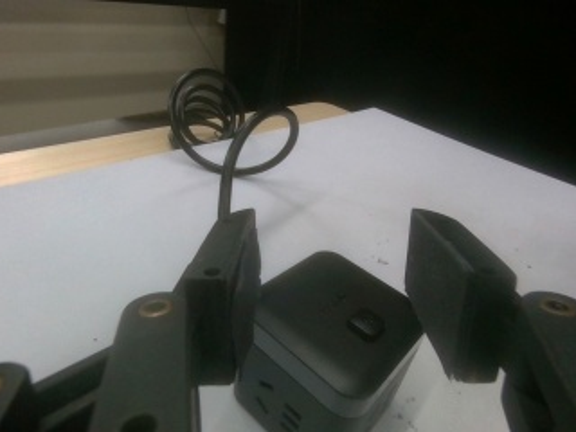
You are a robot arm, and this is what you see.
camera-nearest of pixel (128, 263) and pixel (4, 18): pixel (128, 263)
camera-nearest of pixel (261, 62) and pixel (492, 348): pixel (492, 348)
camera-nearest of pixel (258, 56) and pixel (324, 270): pixel (324, 270)
